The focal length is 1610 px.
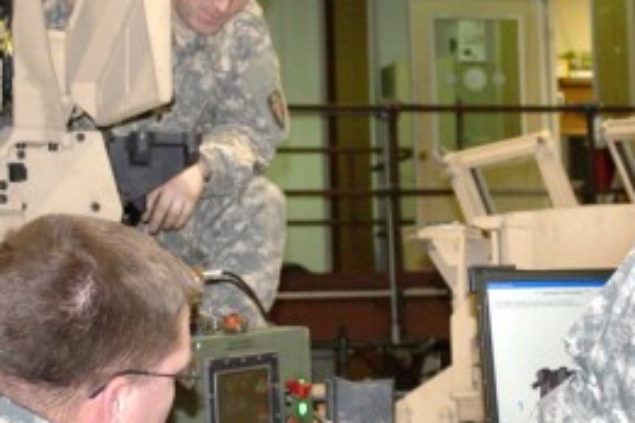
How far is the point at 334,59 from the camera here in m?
10.5

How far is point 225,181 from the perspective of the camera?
3.36 m

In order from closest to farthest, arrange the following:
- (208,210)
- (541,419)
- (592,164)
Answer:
(541,419) → (208,210) → (592,164)

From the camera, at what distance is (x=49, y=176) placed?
108 inches

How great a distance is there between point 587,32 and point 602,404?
28.9 feet

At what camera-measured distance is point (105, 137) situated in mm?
2895

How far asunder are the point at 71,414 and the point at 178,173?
1.34 m

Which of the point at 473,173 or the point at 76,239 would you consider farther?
the point at 473,173

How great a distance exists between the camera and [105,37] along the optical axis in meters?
2.78

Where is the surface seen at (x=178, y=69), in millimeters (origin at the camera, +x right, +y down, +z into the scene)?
(-309, -319, 3644)

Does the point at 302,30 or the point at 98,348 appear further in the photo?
the point at 302,30

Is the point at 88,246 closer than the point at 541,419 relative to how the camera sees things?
Yes

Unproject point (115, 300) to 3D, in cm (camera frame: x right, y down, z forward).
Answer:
(-20, 9, 163)

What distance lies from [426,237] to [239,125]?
24.6 inches

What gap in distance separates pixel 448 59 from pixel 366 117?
645 millimetres

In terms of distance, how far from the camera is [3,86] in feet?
8.99

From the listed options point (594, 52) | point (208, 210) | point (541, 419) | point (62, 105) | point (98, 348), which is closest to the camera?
point (98, 348)

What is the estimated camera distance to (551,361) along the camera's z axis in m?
2.59

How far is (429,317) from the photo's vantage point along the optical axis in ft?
27.3

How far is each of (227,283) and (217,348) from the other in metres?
0.63

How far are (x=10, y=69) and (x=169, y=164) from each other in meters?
0.34

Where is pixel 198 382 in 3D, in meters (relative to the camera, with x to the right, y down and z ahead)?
(-0.20, 0.29, 2.72)

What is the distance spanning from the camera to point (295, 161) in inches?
423
